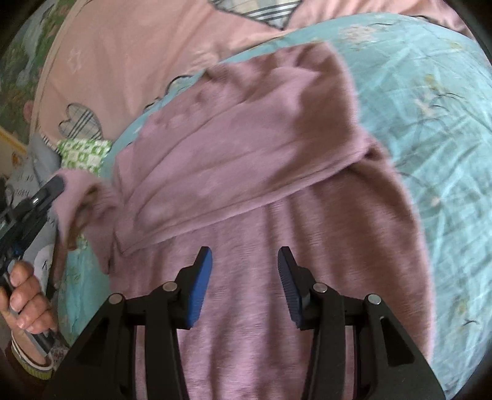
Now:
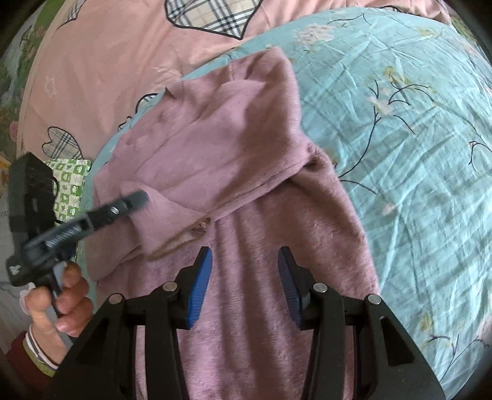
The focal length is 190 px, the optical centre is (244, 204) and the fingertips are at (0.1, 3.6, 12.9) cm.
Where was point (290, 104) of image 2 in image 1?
[348, 95]
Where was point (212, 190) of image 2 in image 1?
[265, 172]
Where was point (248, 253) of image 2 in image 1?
[304, 238]
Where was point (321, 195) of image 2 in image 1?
[381, 183]
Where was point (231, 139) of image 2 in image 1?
[285, 123]
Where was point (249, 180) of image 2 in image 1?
[308, 164]
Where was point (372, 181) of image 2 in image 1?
[422, 174]
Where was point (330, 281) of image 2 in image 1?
[392, 265]
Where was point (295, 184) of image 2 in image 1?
[355, 171]
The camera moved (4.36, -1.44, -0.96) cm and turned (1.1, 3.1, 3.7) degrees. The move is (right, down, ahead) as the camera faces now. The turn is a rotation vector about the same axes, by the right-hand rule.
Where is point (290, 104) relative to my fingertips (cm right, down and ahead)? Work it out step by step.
Match in image 1: (348, 95)
Lens distortion: too large to triangulate
Depth by eye ≈ 15.9 cm
Right of the camera ≈ 4.3 cm
Down from the camera ≈ -9.6 cm
From the fingertips = (right, down, depth) − fingertips = (4.3, -9.6, 15.9) − (0.1, 3.6, 12.9) = (4.2, -13.2, 3.0) cm
Between the fingers? no
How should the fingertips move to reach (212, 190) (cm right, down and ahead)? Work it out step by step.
Match in image 1: (265, 172)
Lens distortion: small
Corrected for the turn = (265, 172) rotated by (-1.1, -3.1, -3.7) degrees = (253, 175)
Shift in x = 253 − 212 = 41 px
Pixels from centre = 253 − 244 = 9 px
Depth = (focal length × move right − pixels from centre × move ahead) ÷ shift = (190 × 4.36 − 9 × (-0.96)) ÷ 41 = (828.4 − (-8.64)) ÷ 41 = 837.04 ÷ 41 = 20.4 cm
Right of the camera = (x − centre x) × depth ÷ focal length = (212 − 244) × 20.4 ÷ 190 = -3.4 cm
Down from the camera = (y − centre y) × depth ÷ focal length = (190 − 204) × 20.4 ÷ 190 = -1.5 cm
From the fingertips = (right, down, depth) − fingertips = (-3.4, -1.5, 20.4) − (0.1, 3.6, 12.9) = (-3.5, -5.1, 7.5) cm
Between the fingers? no
